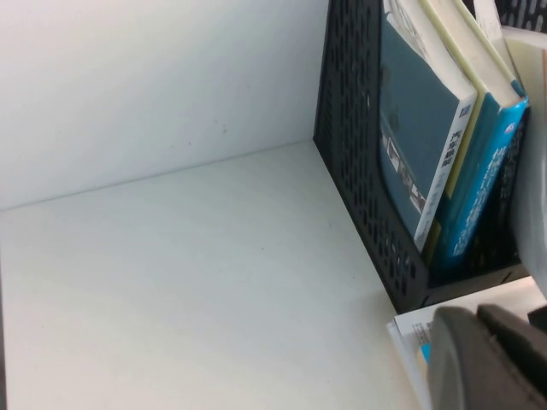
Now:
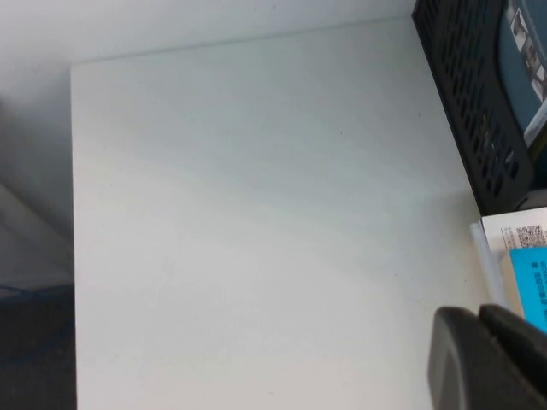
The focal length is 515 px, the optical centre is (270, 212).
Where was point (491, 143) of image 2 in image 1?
[392, 247]
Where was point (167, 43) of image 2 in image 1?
[91, 184]
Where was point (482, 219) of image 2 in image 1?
[395, 318]
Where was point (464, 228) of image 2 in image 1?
[382, 327]
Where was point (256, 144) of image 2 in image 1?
[184, 269]
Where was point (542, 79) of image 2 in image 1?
[416, 195]
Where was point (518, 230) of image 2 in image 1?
[428, 324]
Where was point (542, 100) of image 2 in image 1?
[420, 212]
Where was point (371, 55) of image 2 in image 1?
[281, 176]
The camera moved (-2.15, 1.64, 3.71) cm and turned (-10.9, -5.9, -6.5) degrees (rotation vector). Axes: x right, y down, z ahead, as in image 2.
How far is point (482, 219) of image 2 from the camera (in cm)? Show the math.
In image 1: (395, 318)
Lens distortion: small
Without the rotation = (395, 318) rotated by (10.9, 5.9, 6.5) degrees = (442, 237)
Shift in x = 442 - 482 = -40 px
Pixels from centre = 442 - 270 = 172 px
Depth = (focal length * move right - pixels from centre * move ahead) / shift = (515 * (-2.15) - 172 * 3.71) / (-40) = (-1107.25 - 638.12) / (-40) = -1745.37 / (-40) = 43.6 cm
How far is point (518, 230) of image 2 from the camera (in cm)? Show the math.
In image 1: (428, 324)
Lens distortion: small
Without the rotation = (428, 324) rotated by (10.9, 5.9, 6.5) degrees = (475, 247)
Shift in x = 475 - 518 = -43 px
Pixels from centre = 475 - 270 = 205 px
Depth = (focal length * move right - pixels from centre * move ahead) / shift = (515 * (-2.15) - 205 * 3.71) / (-43) = (-1107.25 - 760.55) / (-43) = -1867.8 / (-43) = 43.4 cm
